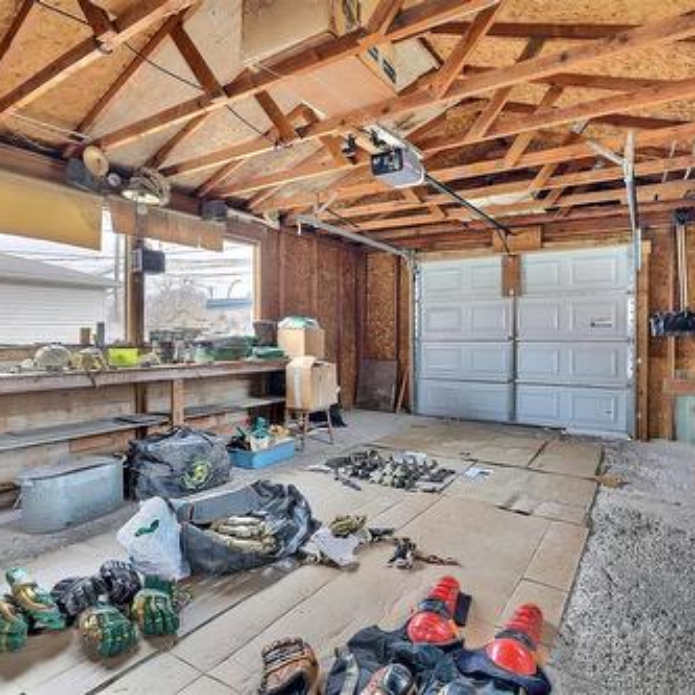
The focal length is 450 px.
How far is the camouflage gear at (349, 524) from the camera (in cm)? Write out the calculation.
Edge pixels: (328, 526), (367, 519)
Actual size ≈ 24.1 cm
Size in the image = √((367 - 328)² + (526 - 519)²) = 40 px
Depth = focal length × actual size / size in the image = 450 × 24.1 / 40 = 271.1 cm
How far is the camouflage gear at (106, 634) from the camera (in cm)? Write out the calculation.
Edge pixels: (76, 630), (137, 630)
Actual size ≈ 22.7 cm
Size in the image = 137 - 76 = 61 px
Depth = focal length × actual size / size in the image = 450 × 22.7 / 61 = 167.5 cm
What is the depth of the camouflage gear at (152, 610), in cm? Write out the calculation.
Edge pixels: (155, 576), (155, 638)
Actual size ≈ 24.8 cm
Size in the image = 638 - 576 = 62 px
Depth = focal length × actual size / size in the image = 450 × 24.8 / 62 = 180.0 cm
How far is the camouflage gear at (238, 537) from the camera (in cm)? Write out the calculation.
Edge pixels: (209, 528), (275, 538)
Actual size ≈ 36.6 cm
Size in the image = √((275 - 209)² + (538 - 528)²) = 67 px
Depth = focal length × actual size / size in the image = 450 × 36.6 / 67 = 245.8 cm
